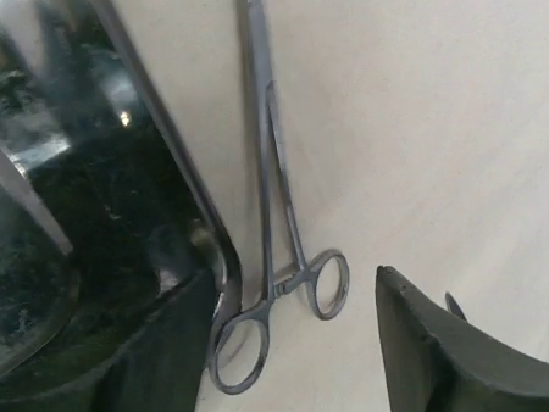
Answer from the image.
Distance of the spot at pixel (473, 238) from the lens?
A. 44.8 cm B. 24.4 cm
B
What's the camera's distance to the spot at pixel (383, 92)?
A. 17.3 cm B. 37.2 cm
A
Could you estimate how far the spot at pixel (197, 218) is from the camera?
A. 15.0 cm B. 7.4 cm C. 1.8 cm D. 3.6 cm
A
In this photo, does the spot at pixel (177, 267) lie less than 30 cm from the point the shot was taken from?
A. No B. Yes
B
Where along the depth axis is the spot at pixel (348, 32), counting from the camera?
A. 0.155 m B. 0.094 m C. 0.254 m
A
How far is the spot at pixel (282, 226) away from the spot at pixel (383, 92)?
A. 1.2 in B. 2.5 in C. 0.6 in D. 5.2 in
B
